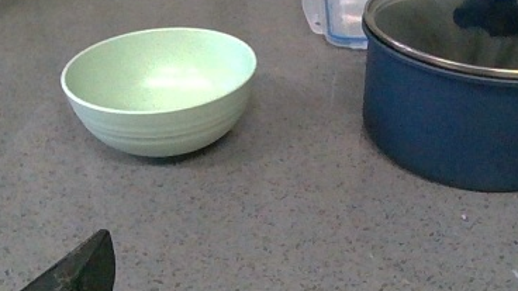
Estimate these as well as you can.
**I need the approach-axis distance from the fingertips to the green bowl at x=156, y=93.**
315 millimeters

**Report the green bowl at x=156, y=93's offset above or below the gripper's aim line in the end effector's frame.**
down: 132 millimeters

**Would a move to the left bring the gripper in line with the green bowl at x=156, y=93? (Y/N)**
Y

